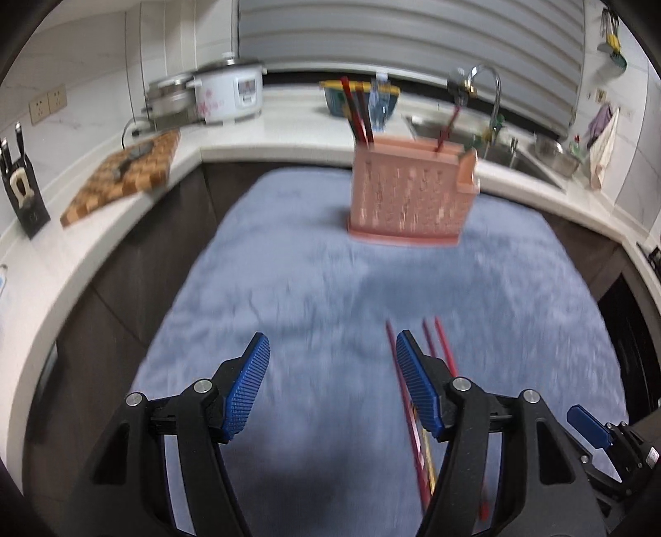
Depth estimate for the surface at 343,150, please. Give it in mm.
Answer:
529mm
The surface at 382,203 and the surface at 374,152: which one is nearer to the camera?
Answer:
The surface at 374,152
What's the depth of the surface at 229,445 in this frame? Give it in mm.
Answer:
171mm
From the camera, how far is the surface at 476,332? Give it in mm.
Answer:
261mm
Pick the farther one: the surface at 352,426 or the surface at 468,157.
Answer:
The surface at 468,157
